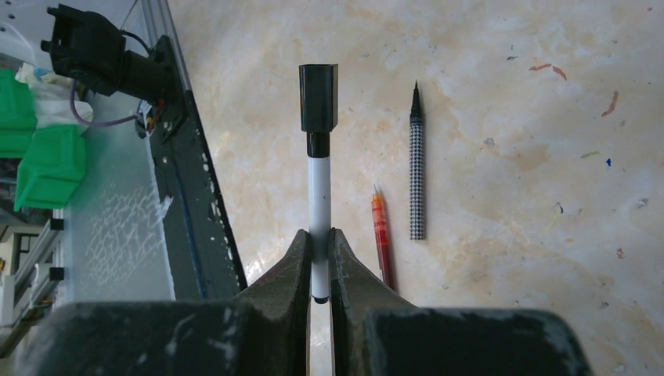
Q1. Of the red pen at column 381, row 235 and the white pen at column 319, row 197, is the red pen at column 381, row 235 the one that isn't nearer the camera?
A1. Yes

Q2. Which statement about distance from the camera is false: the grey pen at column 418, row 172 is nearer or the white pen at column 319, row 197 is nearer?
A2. The grey pen is nearer

